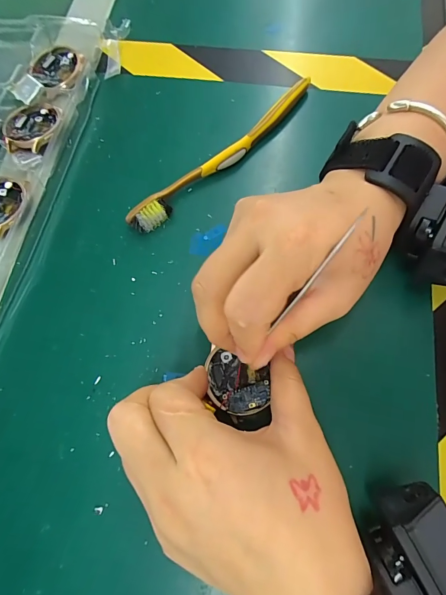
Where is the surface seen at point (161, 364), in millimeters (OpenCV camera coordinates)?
(-39, 41, 212)

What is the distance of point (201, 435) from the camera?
144 millimetres

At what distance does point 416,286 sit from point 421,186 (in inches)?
2.78

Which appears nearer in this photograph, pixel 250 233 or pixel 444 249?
pixel 250 233

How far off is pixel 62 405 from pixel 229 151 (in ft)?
0.663

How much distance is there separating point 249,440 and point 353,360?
0.366 ft

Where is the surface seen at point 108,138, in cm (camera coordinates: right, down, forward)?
(-9.2, -12.7, 26.7)

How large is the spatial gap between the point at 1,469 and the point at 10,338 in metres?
0.076

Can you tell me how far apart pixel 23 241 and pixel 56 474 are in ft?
0.511

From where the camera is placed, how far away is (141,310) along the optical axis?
0.223 metres

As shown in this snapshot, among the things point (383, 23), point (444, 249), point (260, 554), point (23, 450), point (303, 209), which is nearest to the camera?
point (260, 554)

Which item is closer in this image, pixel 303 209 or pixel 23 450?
pixel 303 209

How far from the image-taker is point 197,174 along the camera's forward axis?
242 mm

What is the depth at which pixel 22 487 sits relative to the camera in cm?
19.6

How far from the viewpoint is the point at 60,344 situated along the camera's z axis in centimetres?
21.9

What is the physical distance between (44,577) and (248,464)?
0.136 metres

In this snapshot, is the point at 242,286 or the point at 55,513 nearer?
the point at 242,286

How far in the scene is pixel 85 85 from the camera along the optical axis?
27.5cm

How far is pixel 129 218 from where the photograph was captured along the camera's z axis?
232 mm

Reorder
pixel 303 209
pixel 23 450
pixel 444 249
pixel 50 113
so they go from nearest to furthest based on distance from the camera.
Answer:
pixel 303 209 → pixel 444 249 → pixel 23 450 → pixel 50 113

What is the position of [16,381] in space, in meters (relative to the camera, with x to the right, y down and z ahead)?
(-0.129, 0.052, 0.213)

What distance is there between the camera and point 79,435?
203 mm

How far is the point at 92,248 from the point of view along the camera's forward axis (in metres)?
0.239
